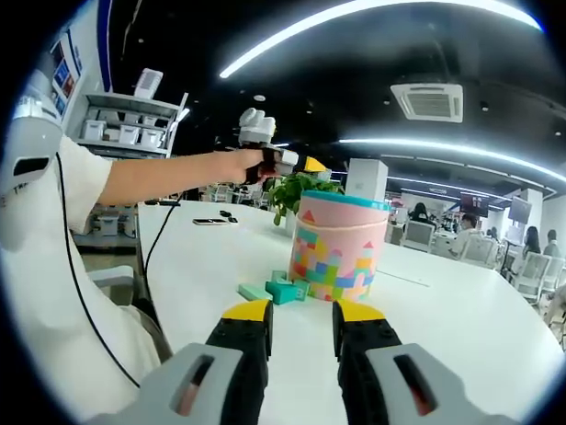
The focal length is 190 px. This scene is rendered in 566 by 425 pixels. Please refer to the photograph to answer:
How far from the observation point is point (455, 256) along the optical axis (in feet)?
5.48

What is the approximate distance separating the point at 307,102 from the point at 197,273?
11.426 ft

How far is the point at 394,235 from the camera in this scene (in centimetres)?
276.2

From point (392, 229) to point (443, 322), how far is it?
9.705ft

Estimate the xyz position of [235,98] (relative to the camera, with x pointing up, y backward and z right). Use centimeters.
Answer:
(225.6, -329.2, -97.4)

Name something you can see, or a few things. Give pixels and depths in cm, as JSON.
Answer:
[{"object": "phone", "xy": [211, 221], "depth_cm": 89.6}, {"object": "toy bucket", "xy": [334, 258], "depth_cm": 33.2}]

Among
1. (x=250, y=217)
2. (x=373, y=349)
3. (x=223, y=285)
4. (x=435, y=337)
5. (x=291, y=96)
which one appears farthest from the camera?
(x=291, y=96)

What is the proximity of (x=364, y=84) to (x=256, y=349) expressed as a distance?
3.00 meters

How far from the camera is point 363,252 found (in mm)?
327

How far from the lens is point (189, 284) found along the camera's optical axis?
31.5 cm

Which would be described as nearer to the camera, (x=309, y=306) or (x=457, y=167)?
(x=309, y=306)

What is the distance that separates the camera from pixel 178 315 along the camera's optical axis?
21.9cm

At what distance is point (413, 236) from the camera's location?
2240mm

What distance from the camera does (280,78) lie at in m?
2.48

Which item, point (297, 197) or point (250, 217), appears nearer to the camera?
point (297, 197)

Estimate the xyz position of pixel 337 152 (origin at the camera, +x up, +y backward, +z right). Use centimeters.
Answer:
(175.8, -526.5, 157.3)

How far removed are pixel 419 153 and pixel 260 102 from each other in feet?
13.05

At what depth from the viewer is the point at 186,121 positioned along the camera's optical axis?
4497 mm
